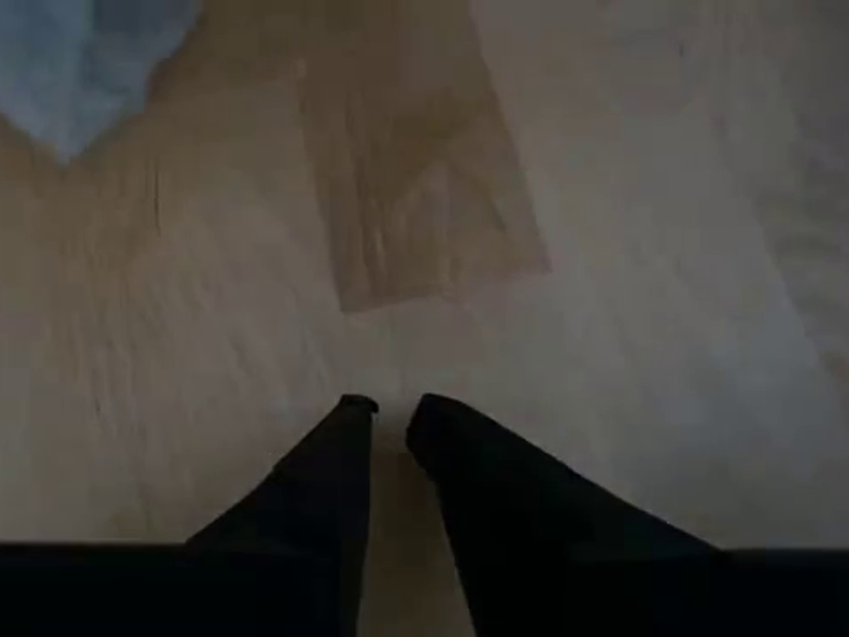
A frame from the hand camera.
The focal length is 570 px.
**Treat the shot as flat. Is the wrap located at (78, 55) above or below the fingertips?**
Above

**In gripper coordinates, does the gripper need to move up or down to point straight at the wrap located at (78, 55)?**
Up

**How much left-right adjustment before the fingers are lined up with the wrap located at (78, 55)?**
Left 7.0 cm

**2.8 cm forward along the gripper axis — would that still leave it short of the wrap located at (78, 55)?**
Yes

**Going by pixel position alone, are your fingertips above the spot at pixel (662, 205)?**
No

